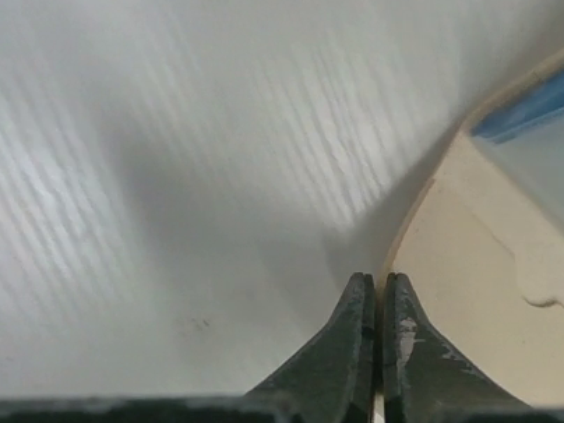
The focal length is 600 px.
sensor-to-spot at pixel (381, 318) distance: 0.113 m
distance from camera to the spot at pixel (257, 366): 0.164 m
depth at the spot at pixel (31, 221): 0.147 m
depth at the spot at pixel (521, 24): 0.159 m
